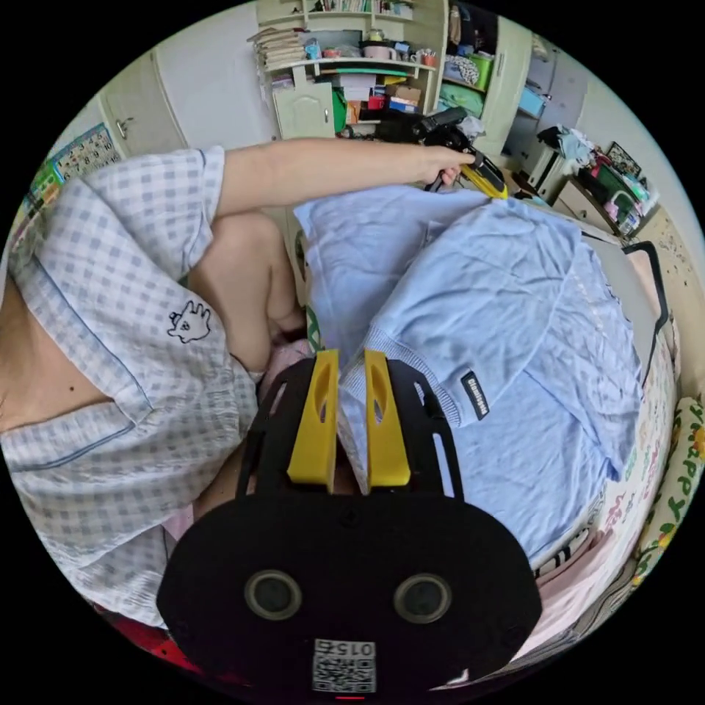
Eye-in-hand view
Operator: Report the depth value at the point at (499, 217). I need it in centimetres. Return JSON.
Robot: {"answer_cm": 24.5}
Operator: Report the depth value at the point at (429, 358). I need it in centimetres. Return JSON.
Robot: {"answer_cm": 19.0}
Operator: Report the depth value at the point at (194, 264). I need it in centimetres. Return JSON.
Robot: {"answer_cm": 23.0}
Operator: Report the depth value at the point at (220, 286). I need it in centimetres. Return JSON.
Robot: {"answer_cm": 27.7}
Operator: Report the depth value at the point at (394, 531). I need it in centimetres. Return JSON.
Robot: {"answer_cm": 4.0}
Operator: Report the depth value at the point at (257, 339). I need it in centimetres. Return JSON.
Robot: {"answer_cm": 42.0}
